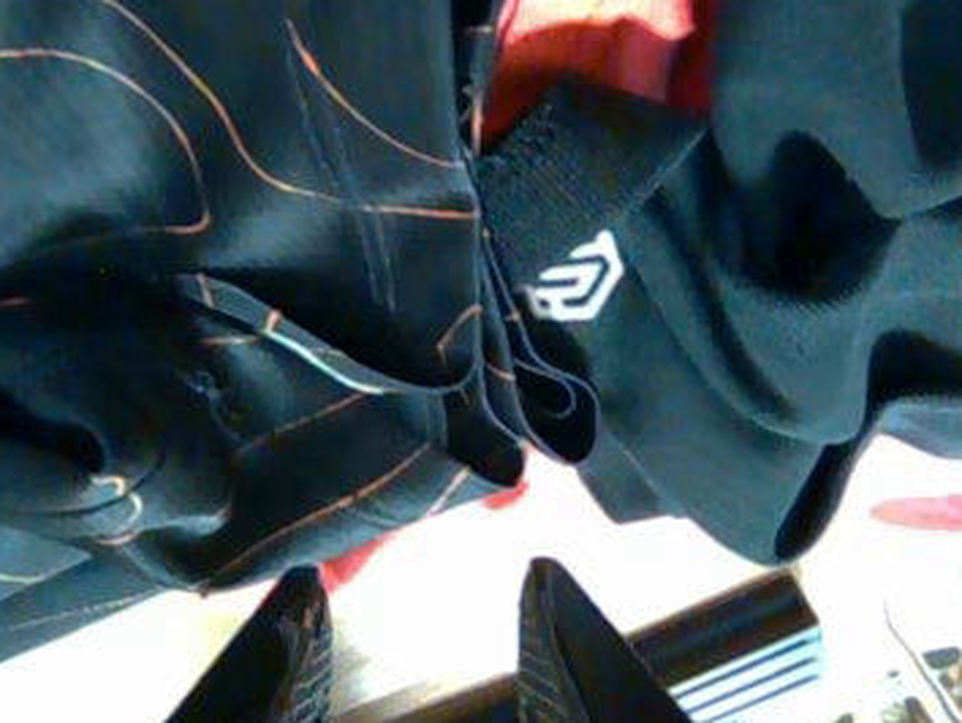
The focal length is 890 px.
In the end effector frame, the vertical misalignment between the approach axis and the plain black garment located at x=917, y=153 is 3.9 cm up.
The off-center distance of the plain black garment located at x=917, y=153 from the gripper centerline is 7.2 cm to the right.
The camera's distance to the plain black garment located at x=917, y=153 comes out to 12.7 cm.
